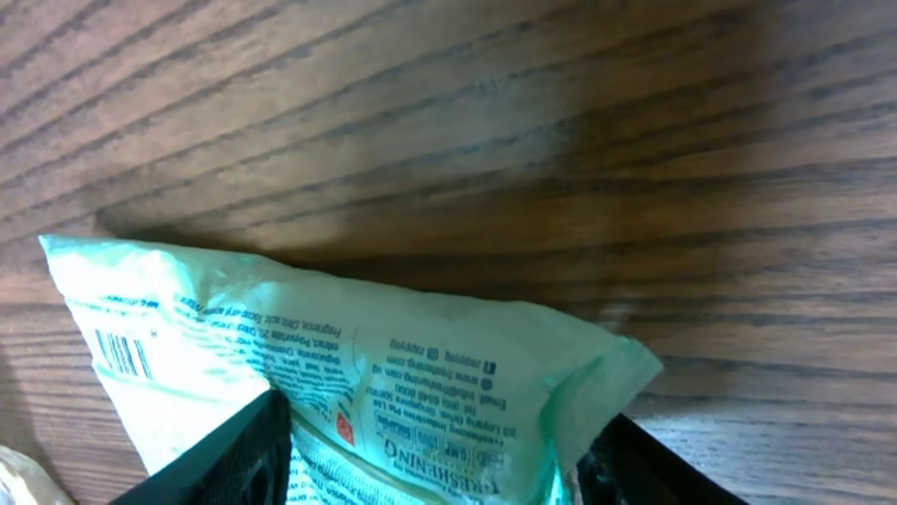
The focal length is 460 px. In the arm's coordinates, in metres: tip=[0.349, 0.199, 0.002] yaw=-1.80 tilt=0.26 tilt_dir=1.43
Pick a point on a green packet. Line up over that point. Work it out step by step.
Green packet: pixel (351, 351)
Where the gripper would land: (443, 417)
Offset right in the image: about -0.015 m
Offset up in the image: about 0.020 m
Image right, in the arm's axes = (cos(yaw), sin(yaw)) = (cos(-1.80), sin(-1.80)) = (-0.227, -0.974)
Image up, in the arm's axes = (-sin(yaw), cos(yaw)) = (0.974, -0.227)
Move = offset right * image right + offset up * image up = -0.015 * (-0.227, -0.974) + 0.020 * (0.974, -0.227) = (0.023, 0.010) m
Target = tip + move = (0.349, 0.199) + (0.023, 0.010) = (0.372, 0.209) m
Length of the move = sqrt(0.023^2 + 0.010^2) = 0.025 m
Lined up to begin with (within 0.02 m)? 0.025 >= 0.02, so no
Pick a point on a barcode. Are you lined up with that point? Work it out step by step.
Barcode: pixel (124, 354)
Where the gripper would land: (443, 417)
Offset right in the image: about -0.085 m
Offset up in the image: about -0.001 m
Image right, in the arm's axes = (cos(yaw), sin(yaw)) = (cos(-1.80), sin(-1.80)) = (-0.227, -0.974)
Image up, in the arm's axes = (-sin(yaw), cos(yaw)) = (0.974, -0.227)
Move = offset right * image right + offset up * image up = -0.085 * (-0.227, -0.974) + (-0.001) * (0.974, -0.227) = (0.018, 0.083) m
Target = tip + move = (0.349, 0.199) + (0.018, 0.083) = (0.367, 0.282) m
Length of the move = sqrt(0.018^2 + 0.083^2) = 0.085 m
Lined up (within 0.02 m)? 0.085 >= 0.02, so no
